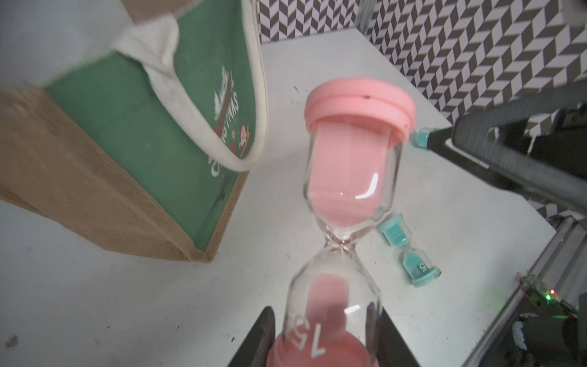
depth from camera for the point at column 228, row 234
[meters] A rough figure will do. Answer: 0.31m
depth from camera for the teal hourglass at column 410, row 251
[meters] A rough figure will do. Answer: 0.32m
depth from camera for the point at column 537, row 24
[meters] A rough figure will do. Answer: 0.39m
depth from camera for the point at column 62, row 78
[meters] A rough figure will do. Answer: 0.08m
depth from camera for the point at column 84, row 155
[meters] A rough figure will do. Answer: 0.10m
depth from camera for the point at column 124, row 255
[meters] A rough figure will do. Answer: 0.28m
